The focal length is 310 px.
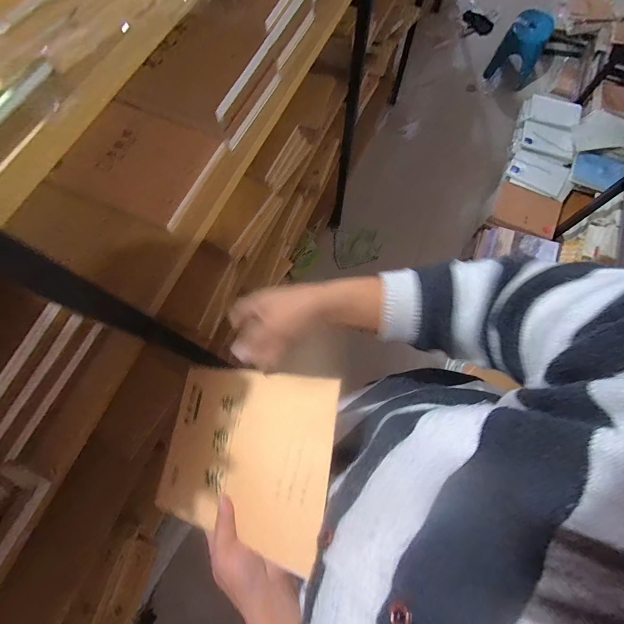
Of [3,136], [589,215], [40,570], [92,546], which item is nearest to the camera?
[3,136]

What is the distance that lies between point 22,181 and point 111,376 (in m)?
0.300

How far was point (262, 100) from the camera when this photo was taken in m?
0.549

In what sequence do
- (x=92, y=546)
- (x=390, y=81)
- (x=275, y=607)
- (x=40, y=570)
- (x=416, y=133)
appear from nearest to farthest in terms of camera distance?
(x=275, y=607) < (x=40, y=570) < (x=92, y=546) < (x=390, y=81) < (x=416, y=133)

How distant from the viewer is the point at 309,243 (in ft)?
4.388

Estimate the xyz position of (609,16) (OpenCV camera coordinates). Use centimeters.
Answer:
(146.8, -146.1, 155.4)

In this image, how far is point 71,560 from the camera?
621mm

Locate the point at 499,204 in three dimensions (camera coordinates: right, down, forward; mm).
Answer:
(830, -477, 1391)

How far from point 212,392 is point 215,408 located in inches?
0.94

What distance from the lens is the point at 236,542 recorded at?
33.1 cm

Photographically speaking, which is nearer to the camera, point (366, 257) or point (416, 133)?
point (366, 257)

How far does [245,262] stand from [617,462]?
662 mm

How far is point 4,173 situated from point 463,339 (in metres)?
0.420

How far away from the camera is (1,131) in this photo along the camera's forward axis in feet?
0.733

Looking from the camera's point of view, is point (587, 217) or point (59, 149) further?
point (587, 217)

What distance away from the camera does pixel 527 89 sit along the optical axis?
1.679 m

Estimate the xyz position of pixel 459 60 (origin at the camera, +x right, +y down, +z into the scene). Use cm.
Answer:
(88.5, -151.3, 189.3)

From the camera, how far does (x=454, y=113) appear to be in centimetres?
166.1

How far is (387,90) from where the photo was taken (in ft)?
5.376

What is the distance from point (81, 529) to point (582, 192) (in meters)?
1.964

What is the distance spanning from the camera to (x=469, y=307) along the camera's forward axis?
1.068 feet

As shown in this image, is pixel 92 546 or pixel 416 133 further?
pixel 416 133

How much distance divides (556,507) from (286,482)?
0.244 m
